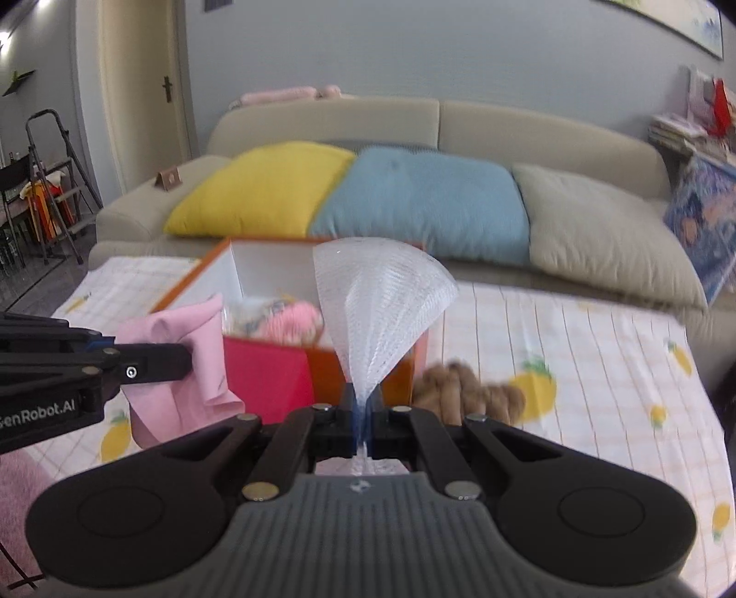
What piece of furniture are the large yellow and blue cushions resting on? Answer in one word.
Sofa
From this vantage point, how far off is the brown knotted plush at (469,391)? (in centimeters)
33
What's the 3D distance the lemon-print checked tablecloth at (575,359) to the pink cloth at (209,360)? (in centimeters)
47
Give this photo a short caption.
Robot grippers holding cloths in a living room
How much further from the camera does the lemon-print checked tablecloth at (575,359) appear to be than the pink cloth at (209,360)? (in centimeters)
26
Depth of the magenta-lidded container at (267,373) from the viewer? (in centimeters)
27
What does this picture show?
A black robot gripper holds a sheer white cloth in front of an open box on a checked, fruit-print cover, with another robot arm holding a pink cloth at the left and a beige sofa with large cushions behind.
